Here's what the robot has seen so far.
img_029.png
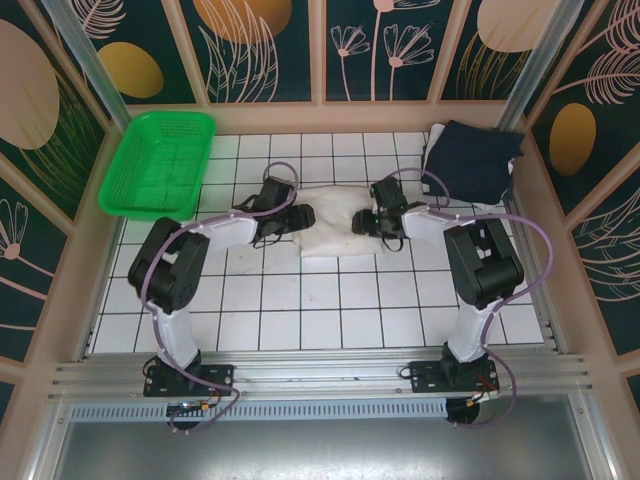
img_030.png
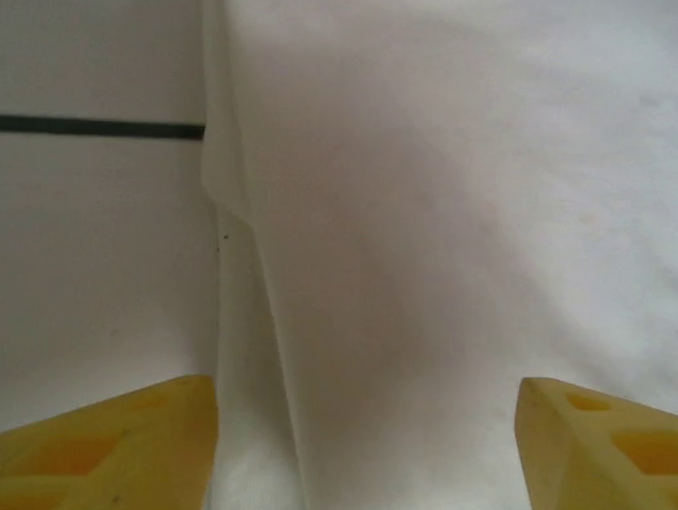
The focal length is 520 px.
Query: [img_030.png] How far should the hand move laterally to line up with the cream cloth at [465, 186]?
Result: 1.2 inches right or so.
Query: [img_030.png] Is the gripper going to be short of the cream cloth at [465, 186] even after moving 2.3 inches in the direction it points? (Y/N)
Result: Y
